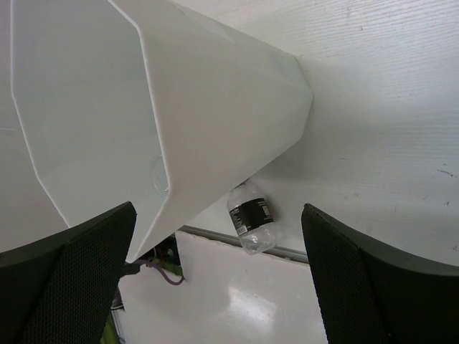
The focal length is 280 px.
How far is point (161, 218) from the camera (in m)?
0.19
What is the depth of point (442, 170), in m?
0.31
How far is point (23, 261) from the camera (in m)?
0.07
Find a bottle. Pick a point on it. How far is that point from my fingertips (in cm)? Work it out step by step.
Where the fingertips would meet: pixel (217, 207), depth ≈ 14.9 cm
Bottle: pixel (254, 223), depth ≈ 42.4 cm
Forward = object depth - fingertip depth = 42.4 - 14.9 = 27.5 cm
Right of the fingertips ≈ 4.3 cm
Down from the fingertips ≈ 5.5 cm
Straight-line distance = sqrt(forward^2 + right^2 + down^2) = sqrt(27.5^2 + 4.3^2 + 5.5^2) = 28.4 cm
